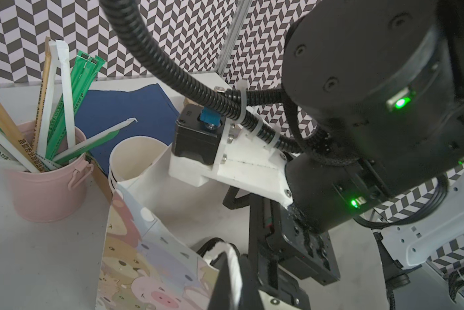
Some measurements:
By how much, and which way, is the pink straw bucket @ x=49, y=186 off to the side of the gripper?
Left: 23.8 cm
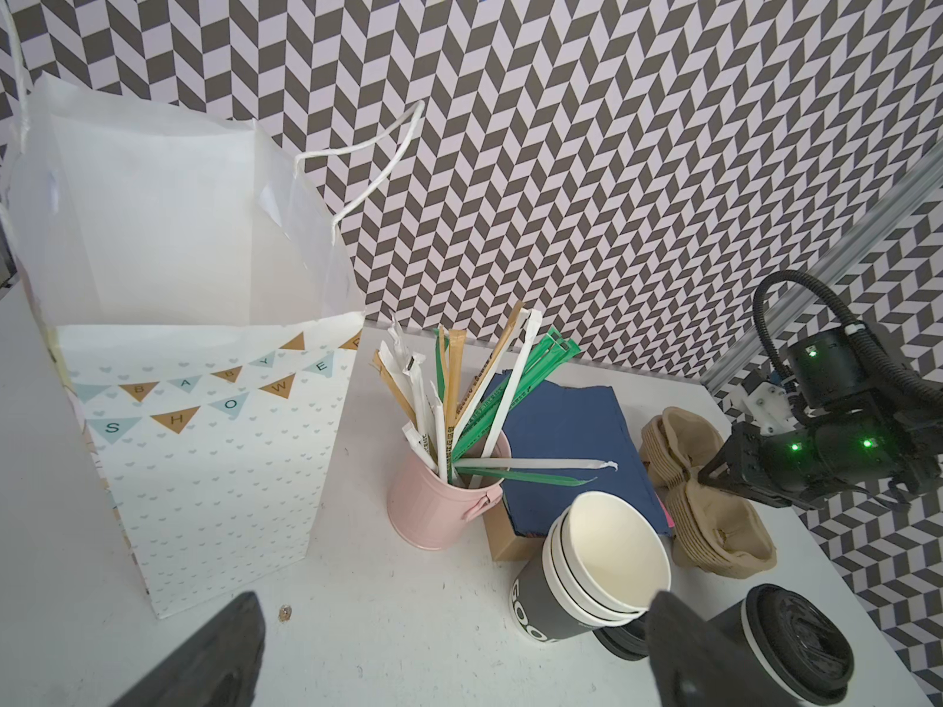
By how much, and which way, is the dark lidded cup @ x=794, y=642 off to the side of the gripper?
Right: 30.6 cm
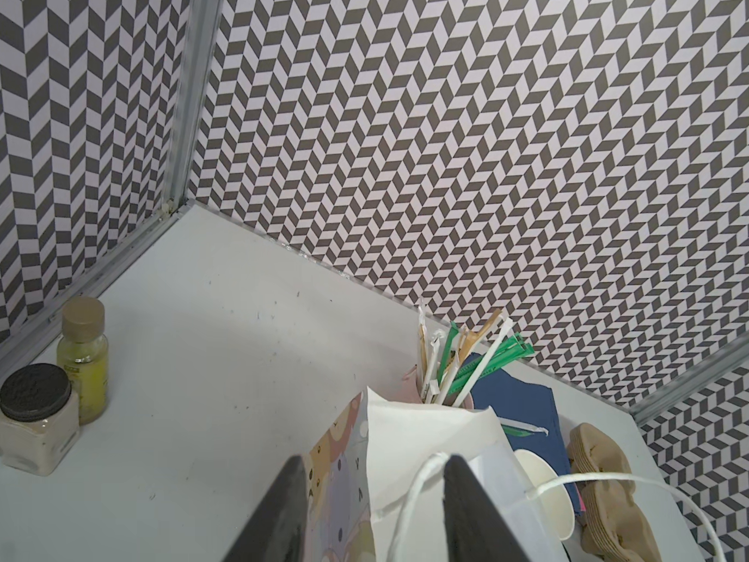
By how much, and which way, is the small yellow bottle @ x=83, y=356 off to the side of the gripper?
Left: 24.6 cm
